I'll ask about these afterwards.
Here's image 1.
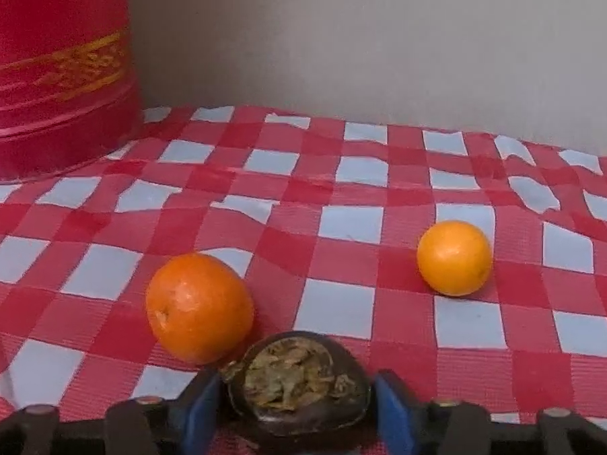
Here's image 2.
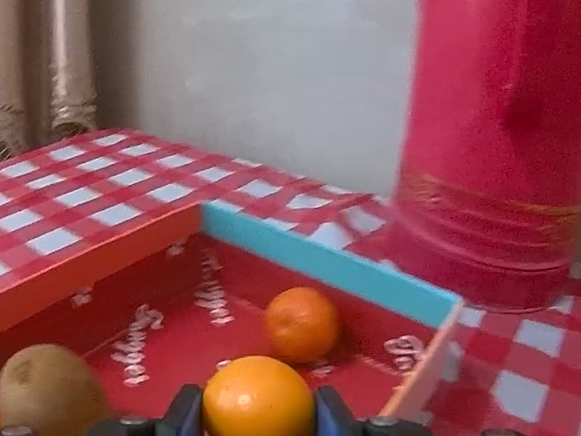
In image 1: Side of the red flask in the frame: left.
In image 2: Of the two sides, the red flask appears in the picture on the right.
